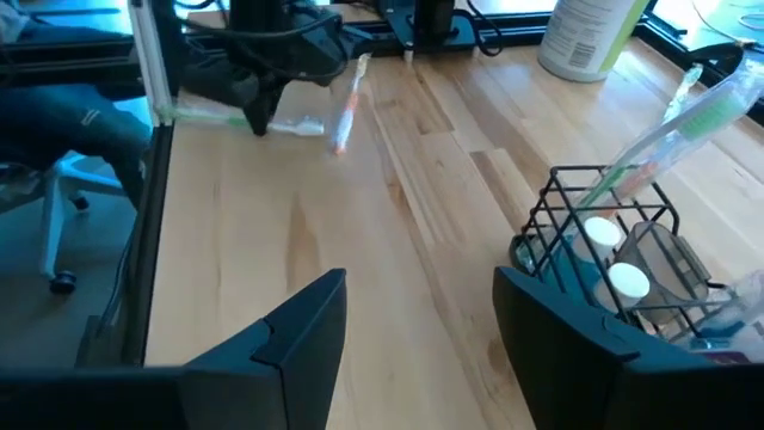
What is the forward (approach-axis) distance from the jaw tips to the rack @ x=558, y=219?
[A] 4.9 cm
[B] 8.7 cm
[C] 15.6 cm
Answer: C
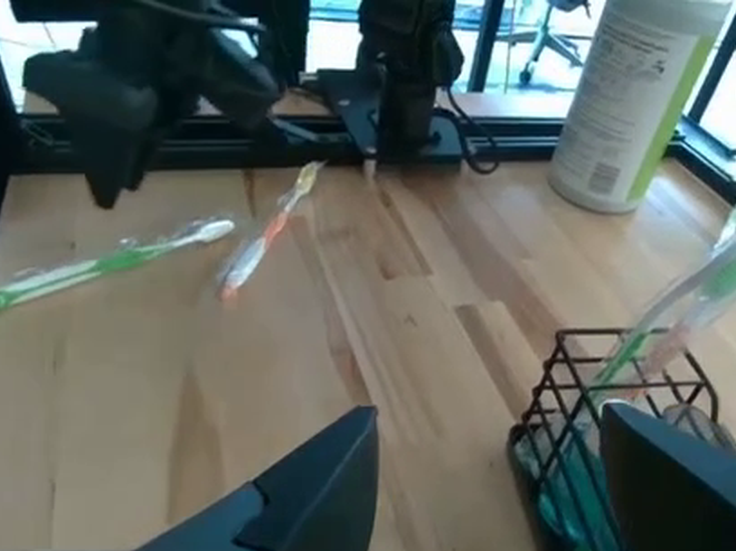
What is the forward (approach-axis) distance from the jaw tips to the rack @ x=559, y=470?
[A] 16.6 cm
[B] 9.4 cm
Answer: A
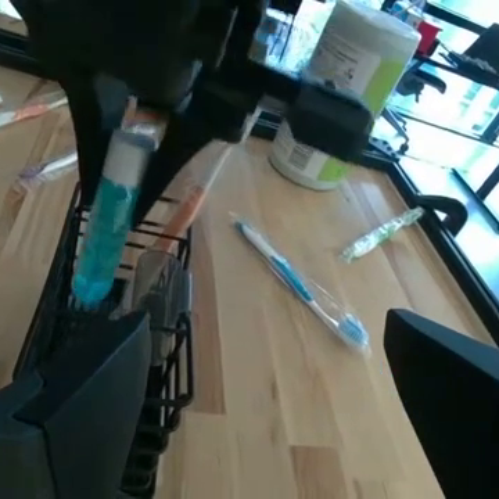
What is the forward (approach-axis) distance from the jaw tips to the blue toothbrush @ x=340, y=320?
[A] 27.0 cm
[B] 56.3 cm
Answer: A
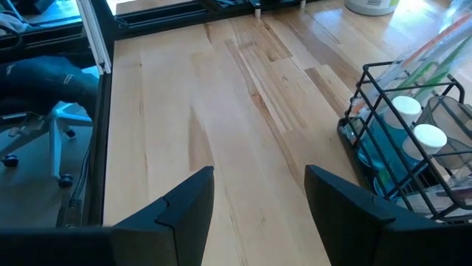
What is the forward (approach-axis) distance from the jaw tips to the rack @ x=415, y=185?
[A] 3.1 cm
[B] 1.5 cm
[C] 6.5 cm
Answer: C
